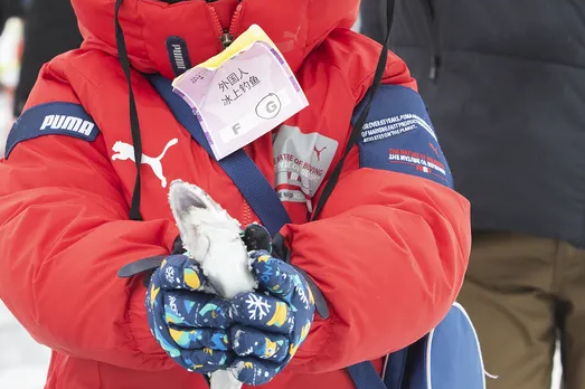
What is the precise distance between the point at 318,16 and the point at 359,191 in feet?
0.76

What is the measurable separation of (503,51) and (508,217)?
0.25 meters

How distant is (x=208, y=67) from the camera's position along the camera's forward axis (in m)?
3.07

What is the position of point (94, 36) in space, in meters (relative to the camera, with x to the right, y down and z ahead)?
(-0.24, -0.19, 3.26)

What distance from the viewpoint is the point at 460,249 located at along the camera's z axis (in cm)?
305

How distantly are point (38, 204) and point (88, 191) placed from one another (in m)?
0.12

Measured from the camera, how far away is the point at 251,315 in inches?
99.3

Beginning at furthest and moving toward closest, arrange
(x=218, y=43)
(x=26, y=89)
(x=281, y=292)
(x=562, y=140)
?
(x=26, y=89)
(x=562, y=140)
(x=218, y=43)
(x=281, y=292)

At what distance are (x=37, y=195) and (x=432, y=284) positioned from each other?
442 mm

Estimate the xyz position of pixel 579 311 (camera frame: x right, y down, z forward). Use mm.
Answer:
(448, 182, 4292)

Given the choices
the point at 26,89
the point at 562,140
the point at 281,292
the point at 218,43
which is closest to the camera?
the point at 281,292

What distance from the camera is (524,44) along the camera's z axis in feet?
13.7

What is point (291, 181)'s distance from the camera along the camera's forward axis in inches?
126

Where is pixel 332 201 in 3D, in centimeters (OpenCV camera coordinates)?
(5, 1, 309)

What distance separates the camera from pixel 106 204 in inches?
121

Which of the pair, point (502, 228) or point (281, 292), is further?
point (502, 228)

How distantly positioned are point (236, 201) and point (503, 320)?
4.14 feet

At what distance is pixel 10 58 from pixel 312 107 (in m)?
21.3

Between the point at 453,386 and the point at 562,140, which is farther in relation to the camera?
the point at 562,140

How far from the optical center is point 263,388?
308 centimetres

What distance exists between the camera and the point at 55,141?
3119mm

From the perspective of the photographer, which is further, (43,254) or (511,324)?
(511,324)

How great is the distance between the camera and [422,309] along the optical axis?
2.90 m
